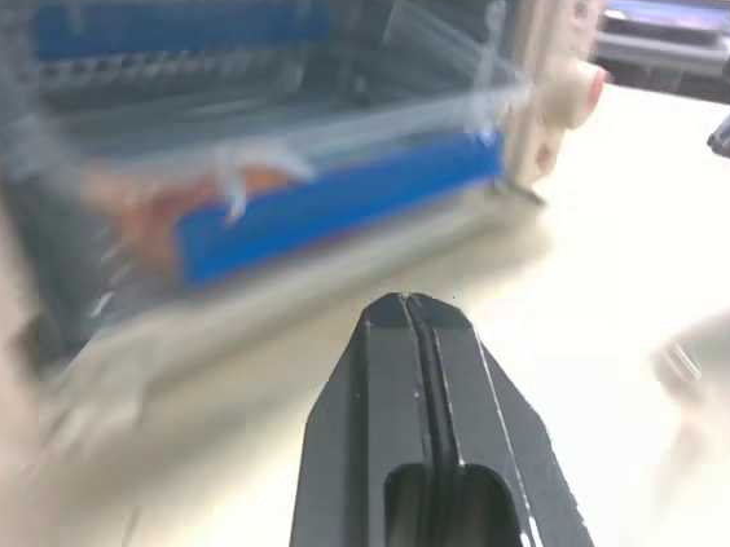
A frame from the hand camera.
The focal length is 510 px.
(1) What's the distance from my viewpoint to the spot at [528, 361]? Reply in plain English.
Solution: Its depth is about 21.2 cm.
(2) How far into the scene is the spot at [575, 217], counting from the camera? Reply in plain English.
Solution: Roughly 31.5 cm.
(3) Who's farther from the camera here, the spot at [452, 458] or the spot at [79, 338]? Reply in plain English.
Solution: I think the spot at [79, 338].
